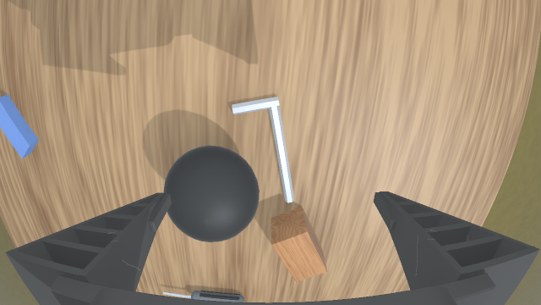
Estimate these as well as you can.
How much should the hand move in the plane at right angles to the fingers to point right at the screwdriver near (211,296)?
left by 65 millimetres / down by 185 millimetres
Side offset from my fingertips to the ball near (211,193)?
left by 35 millimetres
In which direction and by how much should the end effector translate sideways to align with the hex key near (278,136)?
right by 4 millimetres
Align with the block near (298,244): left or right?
right
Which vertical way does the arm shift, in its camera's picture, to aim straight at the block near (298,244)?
down
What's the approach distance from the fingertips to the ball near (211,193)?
37 millimetres
